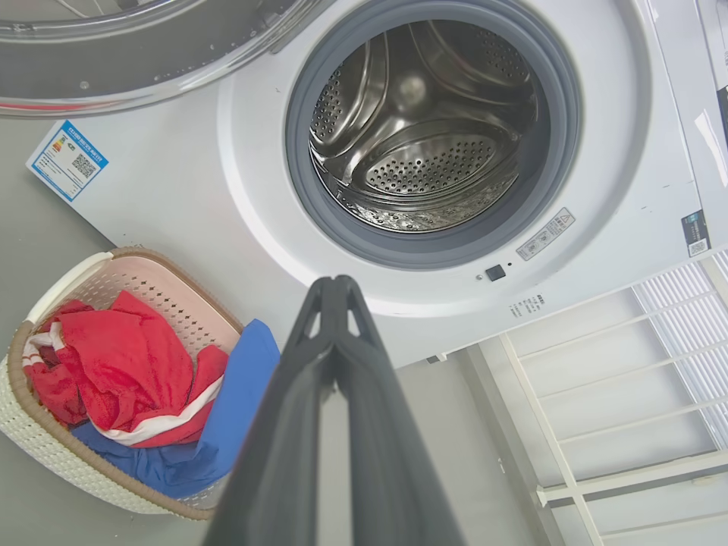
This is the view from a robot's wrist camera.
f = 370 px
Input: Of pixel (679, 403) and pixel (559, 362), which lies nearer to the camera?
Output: Pixel (679, 403) is nearer.
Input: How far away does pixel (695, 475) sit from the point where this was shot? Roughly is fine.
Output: It's about 1.47 metres away.
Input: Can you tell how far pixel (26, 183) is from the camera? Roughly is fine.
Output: Around 0.50 metres.
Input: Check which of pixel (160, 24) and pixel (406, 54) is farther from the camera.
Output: Pixel (406, 54) is further.
